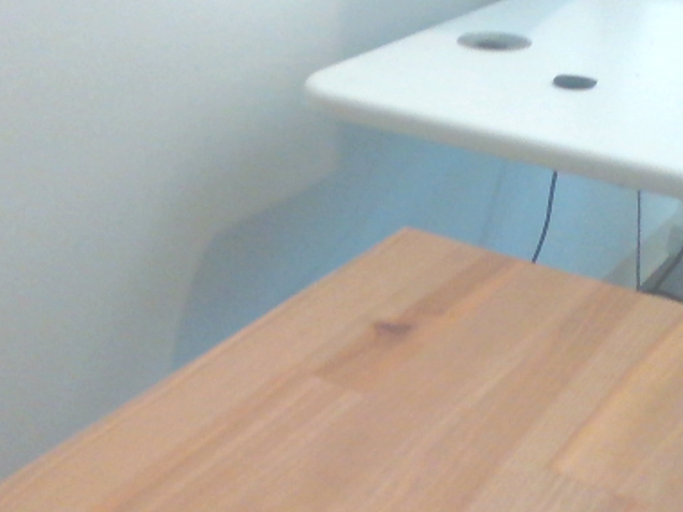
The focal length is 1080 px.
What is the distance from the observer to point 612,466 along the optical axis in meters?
0.464

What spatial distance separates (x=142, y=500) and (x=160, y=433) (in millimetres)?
46

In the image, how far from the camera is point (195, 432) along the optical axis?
0.483m

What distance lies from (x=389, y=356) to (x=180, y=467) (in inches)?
5.21

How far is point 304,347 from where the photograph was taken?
551mm

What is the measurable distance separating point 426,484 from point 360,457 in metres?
0.033

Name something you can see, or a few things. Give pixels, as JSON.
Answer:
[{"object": "white desk", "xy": [673, 96]}]

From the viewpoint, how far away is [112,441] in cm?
47.6

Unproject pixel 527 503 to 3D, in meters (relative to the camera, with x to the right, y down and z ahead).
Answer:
(0.076, 0.101, 0.441)

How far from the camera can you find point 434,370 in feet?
1.748

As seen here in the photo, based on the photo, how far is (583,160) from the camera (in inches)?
24.38

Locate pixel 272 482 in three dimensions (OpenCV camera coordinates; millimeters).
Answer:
(-29, 95, 450)

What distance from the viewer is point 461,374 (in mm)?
530

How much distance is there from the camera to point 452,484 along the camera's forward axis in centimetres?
45.1

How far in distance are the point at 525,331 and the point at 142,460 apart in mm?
216
